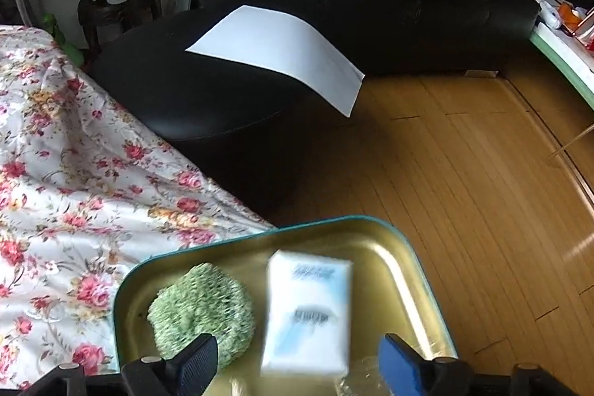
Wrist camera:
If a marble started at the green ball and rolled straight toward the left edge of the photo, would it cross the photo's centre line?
no
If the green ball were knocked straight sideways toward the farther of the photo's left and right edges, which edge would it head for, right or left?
right
